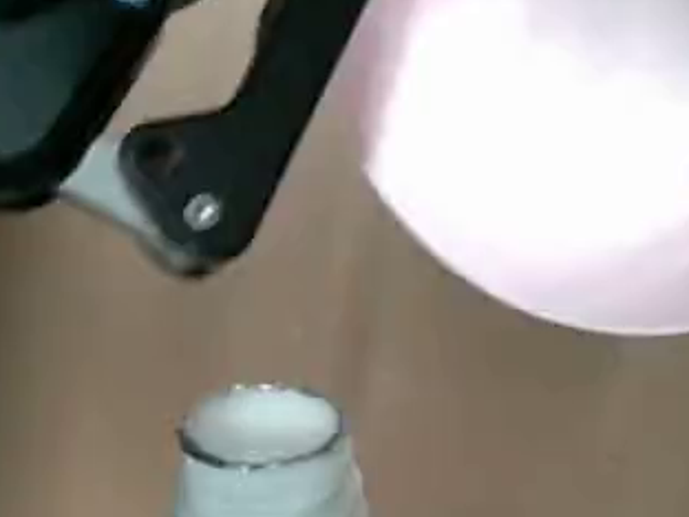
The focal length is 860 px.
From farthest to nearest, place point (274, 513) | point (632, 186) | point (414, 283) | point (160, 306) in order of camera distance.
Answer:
point (160, 306) → point (414, 283) → point (632, 186) → point (274, 513)

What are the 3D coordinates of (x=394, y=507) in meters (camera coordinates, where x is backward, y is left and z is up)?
(-0.433, -0.025, -0.127)

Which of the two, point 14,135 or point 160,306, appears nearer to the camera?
point 14,135

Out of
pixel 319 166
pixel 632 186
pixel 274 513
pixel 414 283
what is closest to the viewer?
pixel 274 513

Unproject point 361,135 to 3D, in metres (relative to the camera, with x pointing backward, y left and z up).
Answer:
(-0.212, -0.004, 0.030)

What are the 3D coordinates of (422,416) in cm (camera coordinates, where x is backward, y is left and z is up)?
(-42.2, -3.9, -7.9)

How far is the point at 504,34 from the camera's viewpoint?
0.253 metres

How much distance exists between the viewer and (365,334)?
44.0cm

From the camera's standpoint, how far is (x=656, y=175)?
9.70 inches

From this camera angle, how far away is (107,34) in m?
0.129

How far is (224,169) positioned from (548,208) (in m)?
0.132

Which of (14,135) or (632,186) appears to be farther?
(632,186)

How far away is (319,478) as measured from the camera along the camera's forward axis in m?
0.123

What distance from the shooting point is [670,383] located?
35.5cm

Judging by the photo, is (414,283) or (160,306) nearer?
(414,283)

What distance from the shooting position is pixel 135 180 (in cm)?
13.0

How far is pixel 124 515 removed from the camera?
55.3cm

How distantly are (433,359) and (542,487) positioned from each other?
3.08 inches

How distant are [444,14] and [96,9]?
0.438 ft

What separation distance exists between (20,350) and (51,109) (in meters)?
0.528

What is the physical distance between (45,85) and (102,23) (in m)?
0.013

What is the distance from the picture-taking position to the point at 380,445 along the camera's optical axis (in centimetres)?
43.7

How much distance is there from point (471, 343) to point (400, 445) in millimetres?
67
